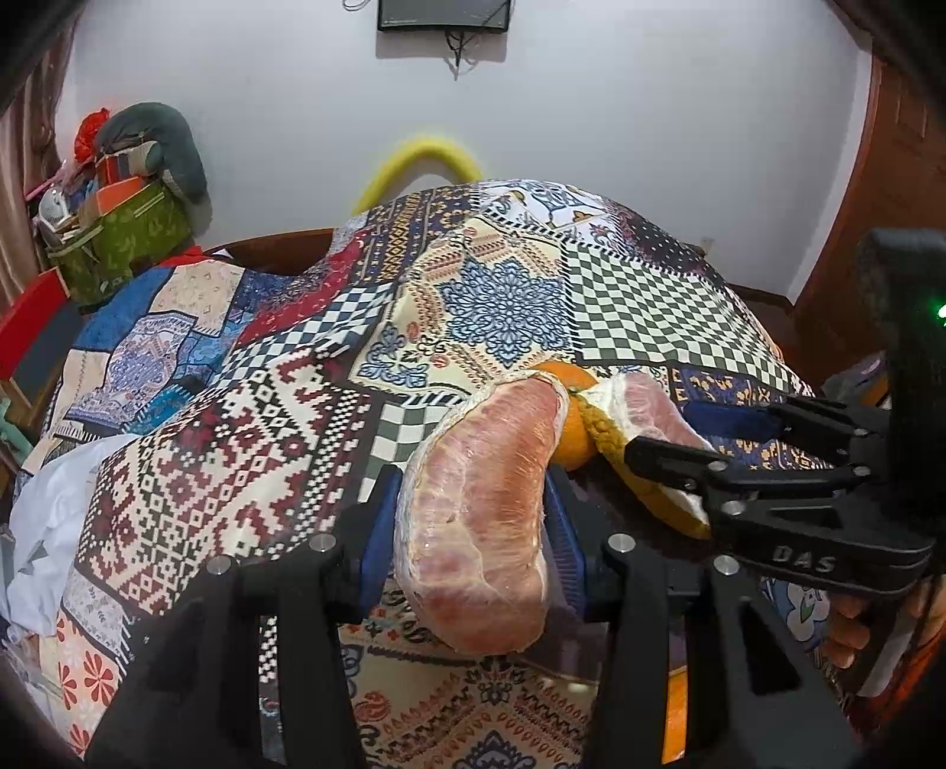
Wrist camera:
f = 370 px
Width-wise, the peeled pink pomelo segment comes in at 0.042 m.
